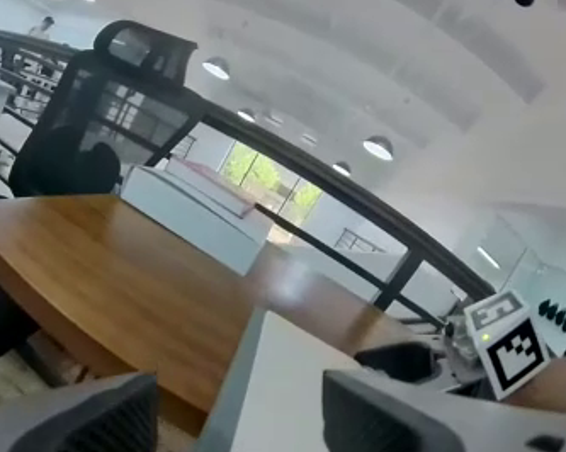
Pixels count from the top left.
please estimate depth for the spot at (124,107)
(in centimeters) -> about 63.5 cm
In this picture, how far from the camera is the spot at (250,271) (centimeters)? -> about 41.2 cm
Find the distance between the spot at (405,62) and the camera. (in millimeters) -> about 3460 mm
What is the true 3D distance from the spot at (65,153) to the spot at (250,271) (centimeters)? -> about 66.6 cm
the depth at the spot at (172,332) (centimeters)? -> about 17.7 cm
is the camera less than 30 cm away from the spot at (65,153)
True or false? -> false
